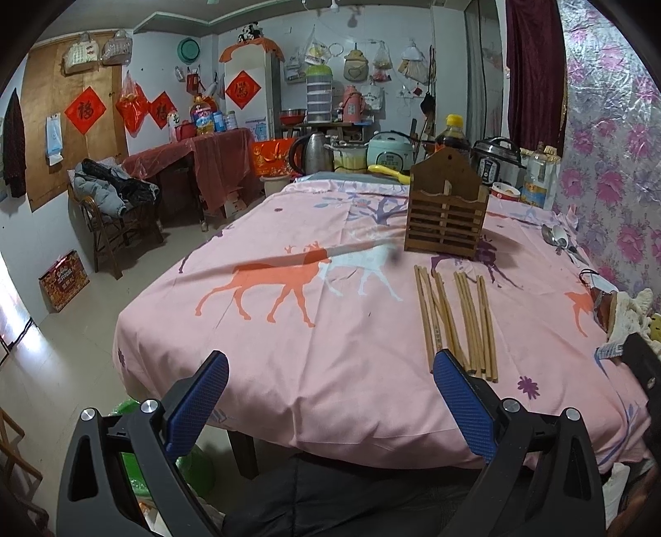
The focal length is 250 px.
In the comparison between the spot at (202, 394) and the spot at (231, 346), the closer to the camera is the spot at (202, 394).
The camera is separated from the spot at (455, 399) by 8.7 centimetres.
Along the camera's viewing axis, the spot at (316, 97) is 188.5 centimetres out.
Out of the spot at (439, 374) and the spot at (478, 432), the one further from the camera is the spot at (439, 374).
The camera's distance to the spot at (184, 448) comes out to 6.1 centimetres.
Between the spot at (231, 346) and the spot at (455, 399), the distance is 25.8 centimetres.
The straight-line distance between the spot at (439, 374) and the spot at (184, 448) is 11.0 centimetres.
